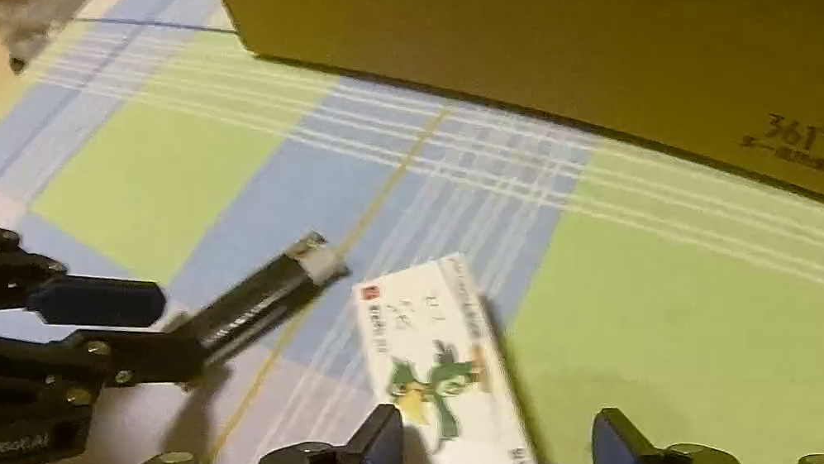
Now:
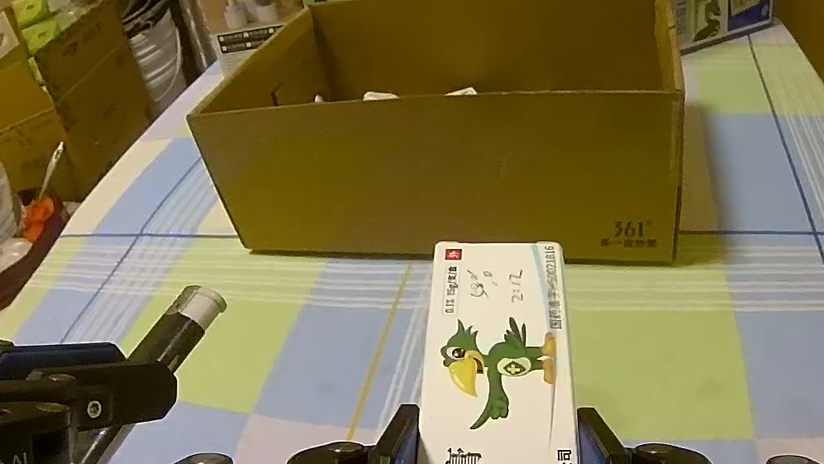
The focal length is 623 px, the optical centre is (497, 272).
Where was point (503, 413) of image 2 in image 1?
moved
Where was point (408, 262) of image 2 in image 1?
[446, 102]
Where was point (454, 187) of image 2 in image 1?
[521, 0]
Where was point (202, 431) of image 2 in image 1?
hidden
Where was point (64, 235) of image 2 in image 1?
[78, 18]
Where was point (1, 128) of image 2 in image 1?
out of view
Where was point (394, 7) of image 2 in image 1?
out of view
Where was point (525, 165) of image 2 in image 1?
out of view
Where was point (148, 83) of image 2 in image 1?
out of view
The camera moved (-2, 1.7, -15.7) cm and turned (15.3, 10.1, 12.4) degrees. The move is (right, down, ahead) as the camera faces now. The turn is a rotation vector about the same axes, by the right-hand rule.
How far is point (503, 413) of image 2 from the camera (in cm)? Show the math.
In image 1: it moved, so can't triangulate
Depth ≈ 13.6 cm
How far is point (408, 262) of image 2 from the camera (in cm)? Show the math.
In image 1: (446, 102)
Lens distortion: small
With the camera's turn undone = (446, 102) rotated by (-15.3, -10.1, -12.4) degrees = (319, 296)
Disparity in x = 319 − 408 = -89 px
Pixels from centre = 319 − 497 = -178 px
Depth = (focal length × move right − pixels from centre × move ahead) / disparity = (623 × (-2) − (-178) × (-15.7)) / (-89) = (-1246 − 2794.6) / (-89) = -4040.6 / (-89) = 45.4 cm
